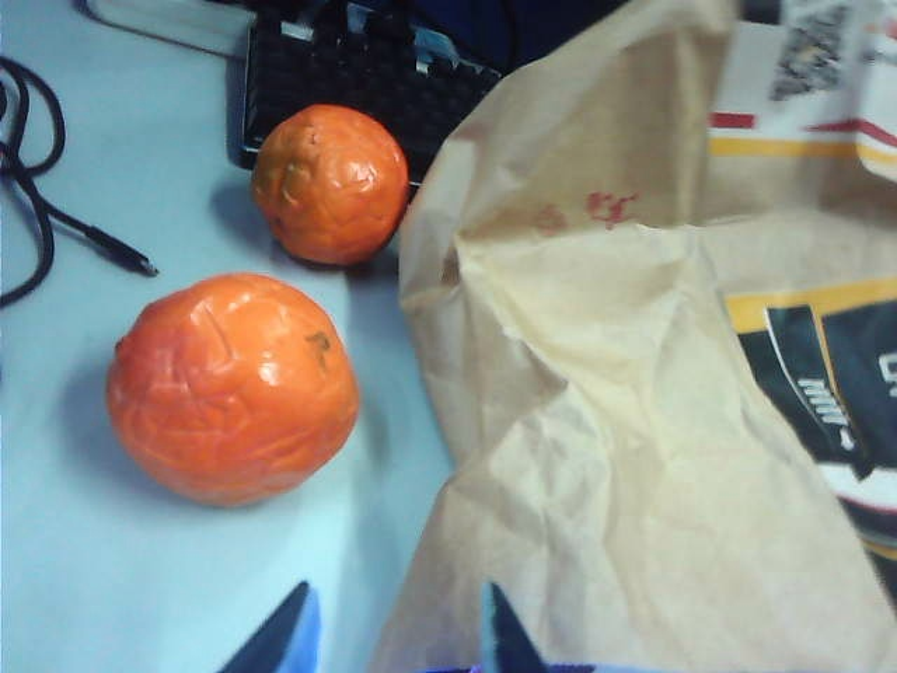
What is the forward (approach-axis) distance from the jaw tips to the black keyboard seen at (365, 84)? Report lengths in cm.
37.6
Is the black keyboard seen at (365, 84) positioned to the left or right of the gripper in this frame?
left
